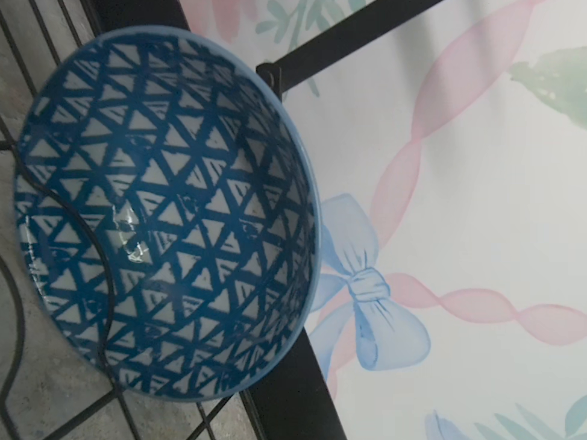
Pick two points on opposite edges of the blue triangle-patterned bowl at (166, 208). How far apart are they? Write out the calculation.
Actual size ≈ 11.6 cm
Opposite edges: (166, 28), (166, 399)
Size in pixels = 399 − 28 = 371 px
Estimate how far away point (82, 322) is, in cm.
15.8
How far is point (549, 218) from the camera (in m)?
0.272
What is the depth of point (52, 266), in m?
0.156
